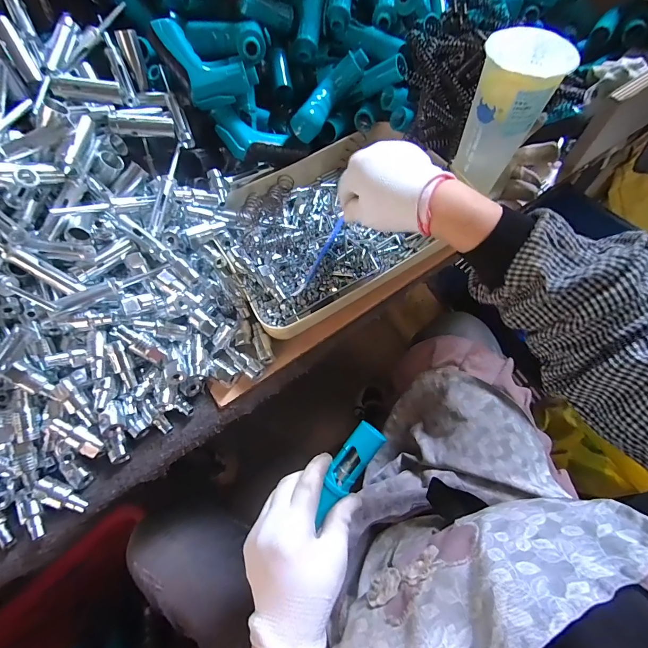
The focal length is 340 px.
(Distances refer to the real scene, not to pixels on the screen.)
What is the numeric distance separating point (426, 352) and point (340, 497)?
33.1cm

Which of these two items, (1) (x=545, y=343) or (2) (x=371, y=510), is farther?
(2) (x=371, y=510)

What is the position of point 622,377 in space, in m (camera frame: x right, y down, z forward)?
(0.226, 0.041, 0.257)

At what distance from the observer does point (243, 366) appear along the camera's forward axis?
383mm

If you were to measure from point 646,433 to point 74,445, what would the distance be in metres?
0.486

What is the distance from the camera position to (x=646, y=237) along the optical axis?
0.264m

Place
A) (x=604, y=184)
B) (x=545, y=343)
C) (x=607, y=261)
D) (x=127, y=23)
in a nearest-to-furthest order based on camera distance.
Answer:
(x=607, y=261)
(x=545, y=343)
(x=127, y=23)
(x=604, y=184)

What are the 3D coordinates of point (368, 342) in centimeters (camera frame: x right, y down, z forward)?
(13.1, 5.4, 100.5)

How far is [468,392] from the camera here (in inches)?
20.20

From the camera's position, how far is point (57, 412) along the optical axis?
35.7 centimetres

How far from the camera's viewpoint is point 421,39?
46.2 centimetres

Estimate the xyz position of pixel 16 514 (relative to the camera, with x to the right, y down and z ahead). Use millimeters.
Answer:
(-309, 191, 341)

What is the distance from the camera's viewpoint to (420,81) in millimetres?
455

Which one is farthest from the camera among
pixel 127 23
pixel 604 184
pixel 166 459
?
pixel 604 184

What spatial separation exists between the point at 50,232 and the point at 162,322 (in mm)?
148

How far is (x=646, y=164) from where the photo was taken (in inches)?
27.57

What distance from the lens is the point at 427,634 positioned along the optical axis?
21.3 cm

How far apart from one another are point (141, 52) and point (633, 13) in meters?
0.816

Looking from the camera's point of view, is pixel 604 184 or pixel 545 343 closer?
pixel 545 343

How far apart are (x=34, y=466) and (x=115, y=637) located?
1.656 ft

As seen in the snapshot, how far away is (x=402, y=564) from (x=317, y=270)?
0.305 meters

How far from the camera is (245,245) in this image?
0.430 m

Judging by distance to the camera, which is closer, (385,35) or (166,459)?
(166,459)
